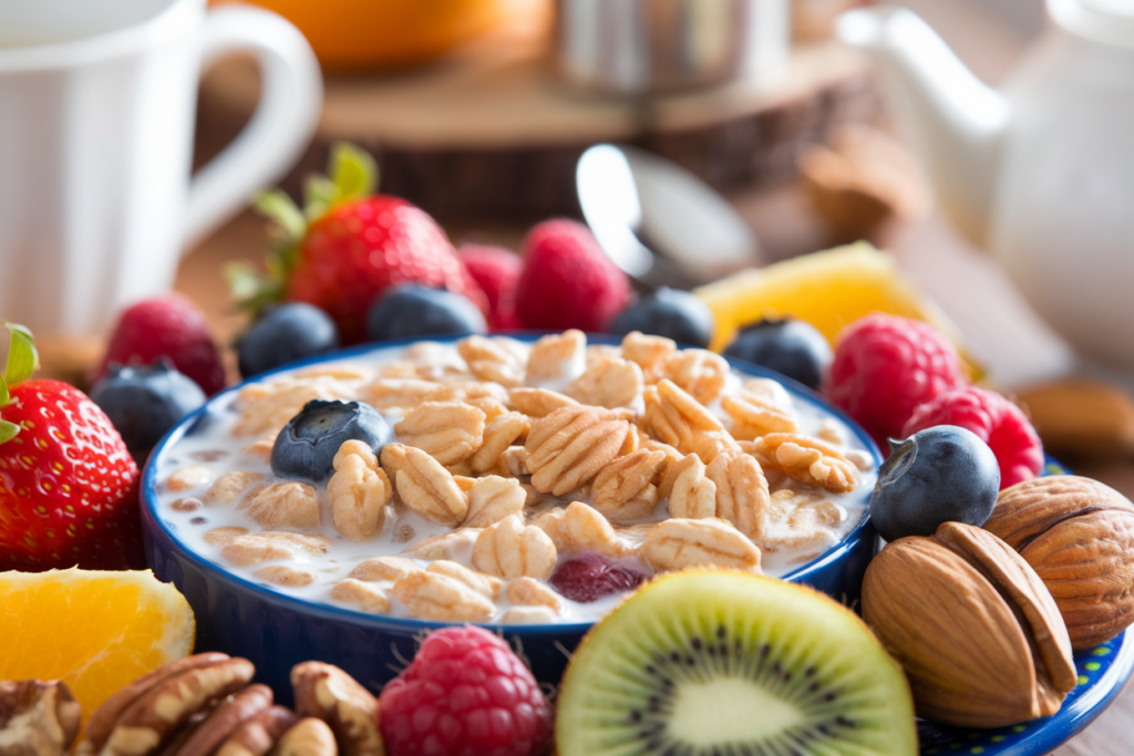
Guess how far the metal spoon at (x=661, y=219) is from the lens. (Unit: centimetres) 44.7 centimetres
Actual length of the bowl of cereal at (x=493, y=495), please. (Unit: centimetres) 11.3 centimetres
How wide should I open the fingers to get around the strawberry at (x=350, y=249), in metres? 0.039 metres
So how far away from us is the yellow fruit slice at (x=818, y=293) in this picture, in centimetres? 38.3 centimetres
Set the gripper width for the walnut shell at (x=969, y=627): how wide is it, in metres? 0.033 metres
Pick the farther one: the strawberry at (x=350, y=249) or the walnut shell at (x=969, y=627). the strawberry
